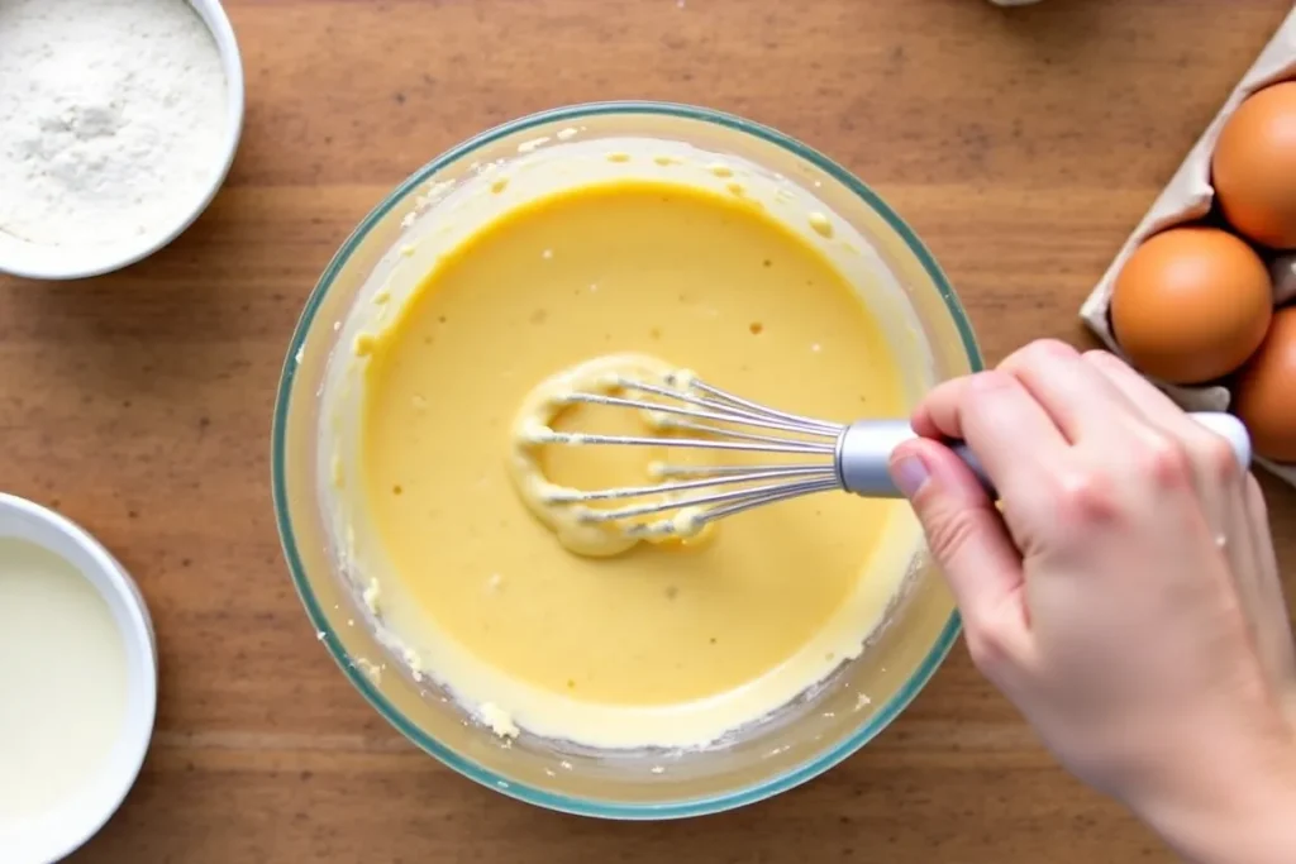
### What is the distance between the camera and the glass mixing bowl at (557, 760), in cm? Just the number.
55.6

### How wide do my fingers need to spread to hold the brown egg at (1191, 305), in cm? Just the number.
4.6

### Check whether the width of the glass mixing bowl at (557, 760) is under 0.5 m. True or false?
True

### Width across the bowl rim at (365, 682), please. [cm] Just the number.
21.5

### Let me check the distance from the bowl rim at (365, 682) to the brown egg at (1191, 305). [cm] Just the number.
27.1

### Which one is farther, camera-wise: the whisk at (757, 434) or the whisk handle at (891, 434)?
whisk

